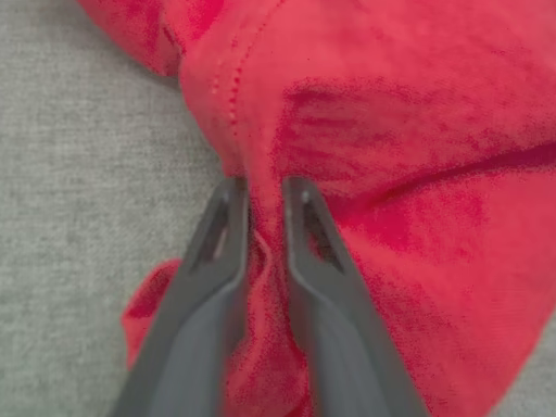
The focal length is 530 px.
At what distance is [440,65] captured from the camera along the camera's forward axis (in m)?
0.105

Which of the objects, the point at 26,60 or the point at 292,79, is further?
the point at 26,60

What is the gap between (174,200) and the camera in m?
0.123

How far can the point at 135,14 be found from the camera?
0.128m

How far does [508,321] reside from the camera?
0.366ft

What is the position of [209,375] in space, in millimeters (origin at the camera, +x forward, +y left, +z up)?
(68, 9, -20)

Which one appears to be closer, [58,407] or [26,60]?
[58,407]

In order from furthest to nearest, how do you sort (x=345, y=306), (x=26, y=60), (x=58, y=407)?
(x=26, y=60) > (x=58, y=407) > (x=345, y=306)

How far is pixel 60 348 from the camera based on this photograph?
0.343 ft

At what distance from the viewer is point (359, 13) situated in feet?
0.343

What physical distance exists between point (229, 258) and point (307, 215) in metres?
0.019

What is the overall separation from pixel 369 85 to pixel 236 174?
32 millimetres

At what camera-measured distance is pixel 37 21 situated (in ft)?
0.483

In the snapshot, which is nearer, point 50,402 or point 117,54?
point 50,402

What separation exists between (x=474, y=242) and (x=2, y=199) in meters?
0.102

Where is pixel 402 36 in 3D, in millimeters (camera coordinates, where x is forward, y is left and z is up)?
(104, -25, 35)

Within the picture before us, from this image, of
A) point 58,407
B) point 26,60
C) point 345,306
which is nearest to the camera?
point 345,306

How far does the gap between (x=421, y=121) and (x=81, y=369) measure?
0.082m

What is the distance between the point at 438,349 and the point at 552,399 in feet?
0.110

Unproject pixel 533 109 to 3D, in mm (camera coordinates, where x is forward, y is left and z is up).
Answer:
(111, -54, 21)

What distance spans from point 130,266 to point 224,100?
40mm

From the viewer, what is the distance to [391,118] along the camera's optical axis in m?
0.106

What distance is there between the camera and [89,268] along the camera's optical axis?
4.44 inches
